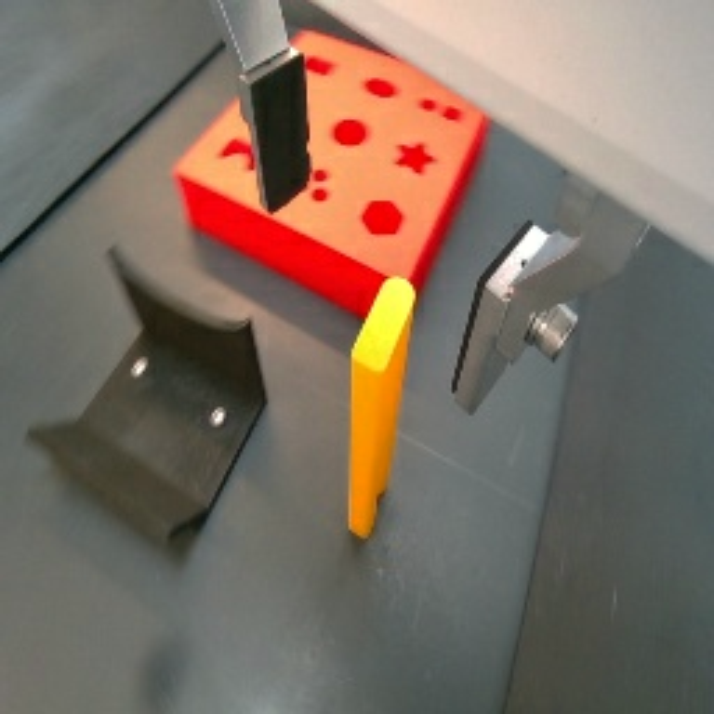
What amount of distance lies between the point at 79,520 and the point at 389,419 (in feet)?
0.75

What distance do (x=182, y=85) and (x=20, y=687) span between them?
494 mm

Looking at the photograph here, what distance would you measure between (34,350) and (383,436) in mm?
316

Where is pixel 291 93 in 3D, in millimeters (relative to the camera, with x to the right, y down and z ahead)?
(-17, -60, 132)

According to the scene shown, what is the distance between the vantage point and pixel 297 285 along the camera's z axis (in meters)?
0.40

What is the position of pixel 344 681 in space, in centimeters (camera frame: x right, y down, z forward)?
(-0.3, 14.5, 25.6)

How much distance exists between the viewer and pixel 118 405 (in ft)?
1.08

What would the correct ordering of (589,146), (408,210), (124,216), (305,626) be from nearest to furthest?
(589,146) → (305,626) → (408,210) → (124,216)

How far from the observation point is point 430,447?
12.78 inches

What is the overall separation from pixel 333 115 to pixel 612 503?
343 millimetres

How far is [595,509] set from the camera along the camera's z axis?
269 mm

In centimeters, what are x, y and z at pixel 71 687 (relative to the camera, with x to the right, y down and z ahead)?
(-16.3, 14.6, 25.4)

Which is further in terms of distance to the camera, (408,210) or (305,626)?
(408,210)

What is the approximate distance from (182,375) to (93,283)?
13.0 centimetres

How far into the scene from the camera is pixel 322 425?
33.2 centimetres

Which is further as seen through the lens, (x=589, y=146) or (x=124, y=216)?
(x=124, y=216)

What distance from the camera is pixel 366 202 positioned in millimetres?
369

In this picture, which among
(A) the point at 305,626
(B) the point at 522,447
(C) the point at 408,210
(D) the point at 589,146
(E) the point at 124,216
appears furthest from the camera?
(E) the point at 124,216

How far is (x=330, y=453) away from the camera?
322 mm

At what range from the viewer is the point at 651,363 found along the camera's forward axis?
0.967 feet

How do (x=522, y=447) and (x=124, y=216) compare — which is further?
(x=124, y=216)

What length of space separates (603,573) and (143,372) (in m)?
0.33

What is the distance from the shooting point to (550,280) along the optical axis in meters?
0.10
